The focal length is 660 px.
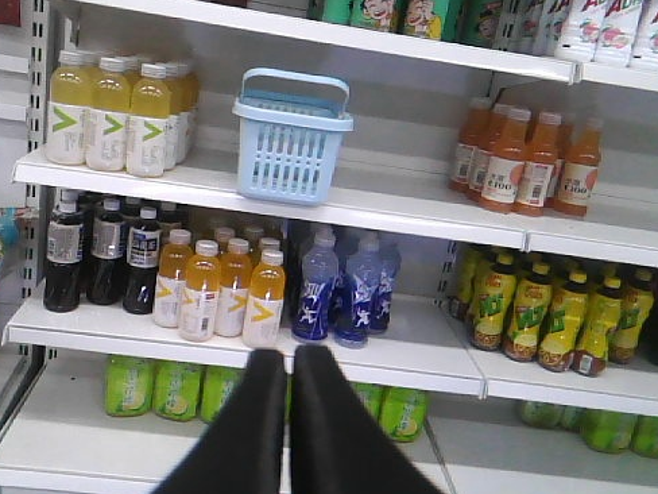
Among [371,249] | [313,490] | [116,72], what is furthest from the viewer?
[371,249]

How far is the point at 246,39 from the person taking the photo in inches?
53.98

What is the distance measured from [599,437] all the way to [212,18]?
1.26 metres

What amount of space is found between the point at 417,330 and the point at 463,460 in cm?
29.2

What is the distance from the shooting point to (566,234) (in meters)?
1.23

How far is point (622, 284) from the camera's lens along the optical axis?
4.420ft

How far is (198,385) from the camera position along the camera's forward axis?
1.39 m

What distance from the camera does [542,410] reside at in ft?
5.36

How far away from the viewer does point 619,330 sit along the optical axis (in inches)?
56.76

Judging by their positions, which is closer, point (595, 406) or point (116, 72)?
point (116, 72)

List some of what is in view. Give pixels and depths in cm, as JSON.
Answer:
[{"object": "light blue basket", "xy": [279, 159], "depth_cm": 107.4}, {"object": "higher shelf", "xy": [413, 208], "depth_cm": 122.8}]

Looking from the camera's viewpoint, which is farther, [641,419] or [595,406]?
[641,419]

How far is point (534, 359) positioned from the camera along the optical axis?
1.41 m

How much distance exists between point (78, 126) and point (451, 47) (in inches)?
24.34

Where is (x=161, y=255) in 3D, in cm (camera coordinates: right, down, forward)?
(-31.3, 1.7, 122.3)

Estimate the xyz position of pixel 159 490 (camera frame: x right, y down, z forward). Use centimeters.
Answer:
(-1.8, 2.6, 7.2)

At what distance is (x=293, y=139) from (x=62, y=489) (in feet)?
2.48

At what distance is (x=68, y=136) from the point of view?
42.33 inches
